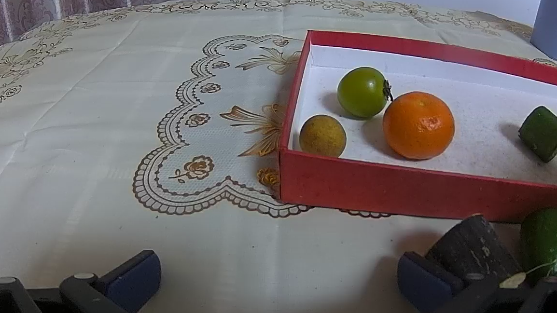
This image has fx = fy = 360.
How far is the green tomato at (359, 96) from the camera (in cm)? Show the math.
True size ≈ 3.6 cm
Edge pixels: (345, 110), (382, 74)
Size in pixels = √((382 - 345)² + (110 - 74)²) = 52 px
Depth = focal length × true size / size in pixels = 360 × 3.6 / 52 = 24.9 cm
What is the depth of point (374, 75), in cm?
23.2
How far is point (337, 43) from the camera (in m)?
0.308
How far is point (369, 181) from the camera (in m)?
0.166
